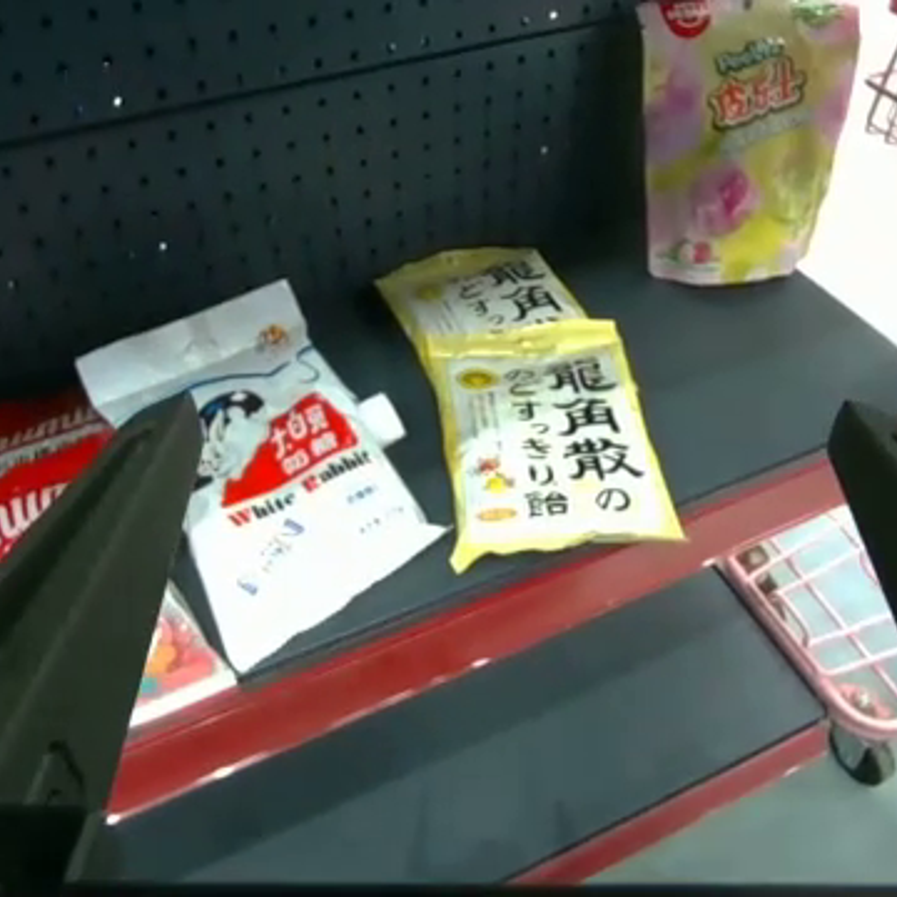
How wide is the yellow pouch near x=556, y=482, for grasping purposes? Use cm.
12 cm.
